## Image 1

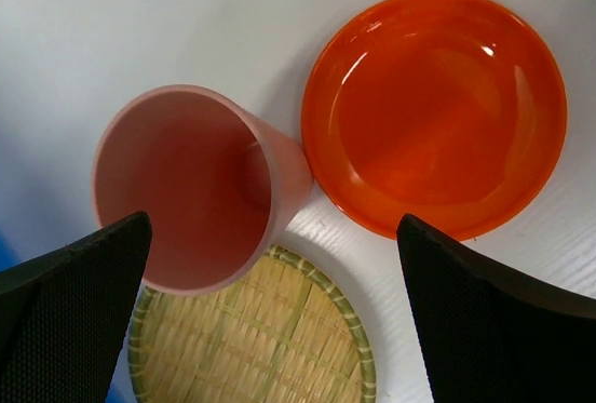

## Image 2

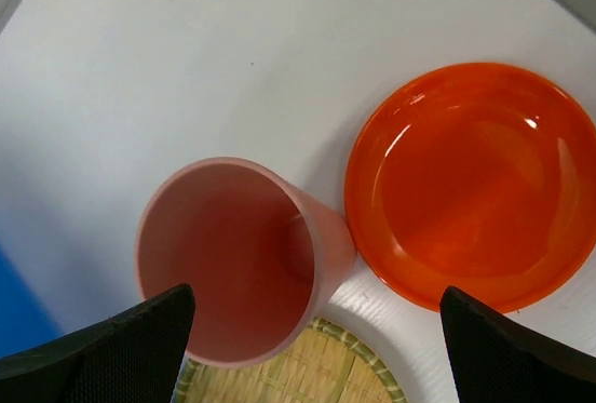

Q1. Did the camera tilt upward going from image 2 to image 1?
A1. no

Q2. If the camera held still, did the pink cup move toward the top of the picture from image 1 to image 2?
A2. no

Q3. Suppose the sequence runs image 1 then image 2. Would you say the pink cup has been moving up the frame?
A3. no

